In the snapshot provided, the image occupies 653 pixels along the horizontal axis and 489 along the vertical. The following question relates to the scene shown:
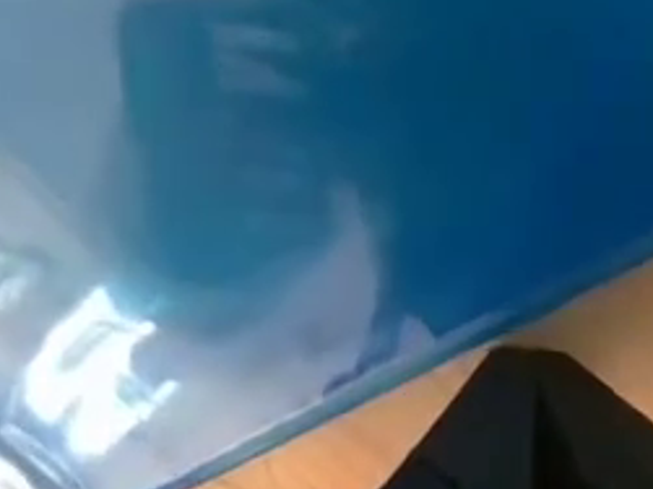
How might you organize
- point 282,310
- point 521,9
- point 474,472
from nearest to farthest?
point 474,472
point 521,9
point 282,310

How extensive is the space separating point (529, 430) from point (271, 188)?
4.4 cm

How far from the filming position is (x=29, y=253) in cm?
11.3

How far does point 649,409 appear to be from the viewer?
10.5 centimetres

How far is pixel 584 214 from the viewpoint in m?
0.09

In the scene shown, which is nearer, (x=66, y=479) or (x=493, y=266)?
(x=493, y=266)

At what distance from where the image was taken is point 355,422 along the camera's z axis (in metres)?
0.12

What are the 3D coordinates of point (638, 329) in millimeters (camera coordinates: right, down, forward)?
(39, 11, 100)

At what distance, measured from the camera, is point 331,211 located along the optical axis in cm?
10.1

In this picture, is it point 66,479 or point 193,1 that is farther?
point 66,479

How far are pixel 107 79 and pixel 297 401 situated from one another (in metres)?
0.05

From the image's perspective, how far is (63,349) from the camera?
11.8cm

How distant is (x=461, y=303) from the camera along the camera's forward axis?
10.2 centimetres

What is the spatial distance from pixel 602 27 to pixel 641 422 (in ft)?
0.13

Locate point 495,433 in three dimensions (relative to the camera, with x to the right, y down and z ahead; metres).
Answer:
(0.015, 0.017, 0.073)

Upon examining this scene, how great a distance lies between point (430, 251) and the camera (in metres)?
0.10

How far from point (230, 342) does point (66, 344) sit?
0.074ft

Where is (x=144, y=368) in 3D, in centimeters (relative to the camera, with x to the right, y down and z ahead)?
(-2.4, 1.6, 11.6)

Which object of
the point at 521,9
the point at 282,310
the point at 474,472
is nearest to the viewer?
the point at 474,472

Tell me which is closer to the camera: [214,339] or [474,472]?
[474,472]

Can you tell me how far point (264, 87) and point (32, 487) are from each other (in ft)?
0.23

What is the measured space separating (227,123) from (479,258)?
1.32 inches

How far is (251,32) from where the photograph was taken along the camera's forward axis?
95 mm
